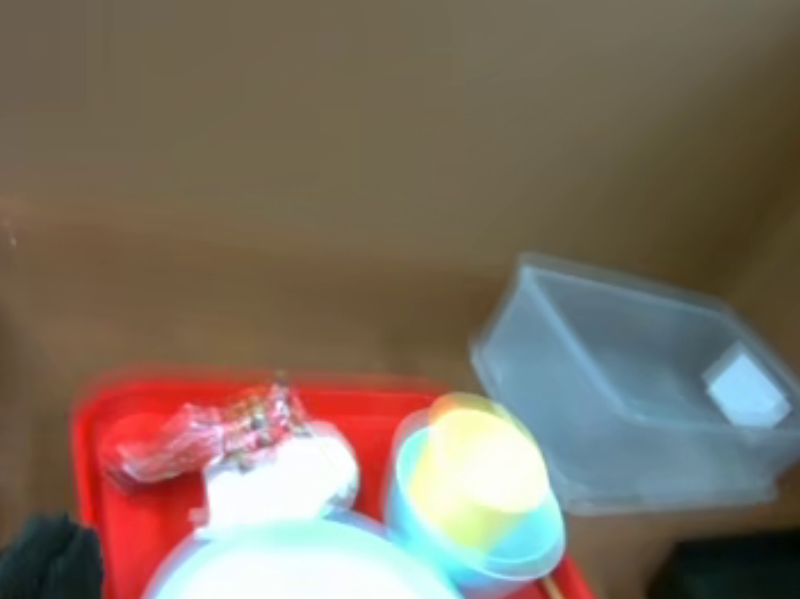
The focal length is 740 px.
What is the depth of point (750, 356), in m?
0.782
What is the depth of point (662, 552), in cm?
58.8
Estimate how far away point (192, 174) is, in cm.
60.2
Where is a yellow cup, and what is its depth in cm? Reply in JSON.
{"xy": [477, 486], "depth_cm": 40.2}
